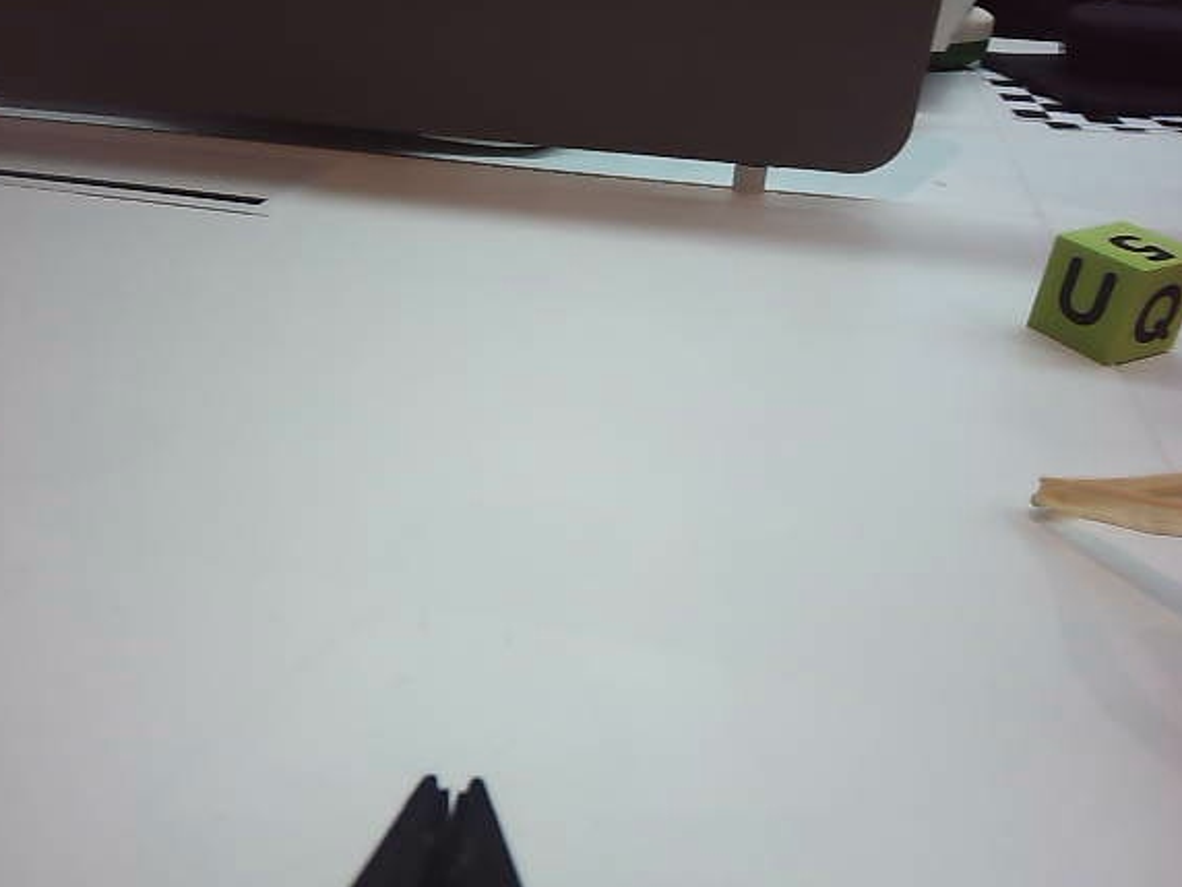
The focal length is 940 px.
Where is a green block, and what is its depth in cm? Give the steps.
Position in the image: (1118, 280)
Edges: (1092, 357), (1138, 226)
Apparent size = sqrt((1138 - 1092)^2 + (357 - 226)^2) = 139 px
True size: about 7.4 cm
Depth = focal length * true size / apparent size = 940 * 7.4 / 139 = 50.0 cm
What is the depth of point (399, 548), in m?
0.34
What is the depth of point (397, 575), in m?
0.33
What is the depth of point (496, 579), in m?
0.33
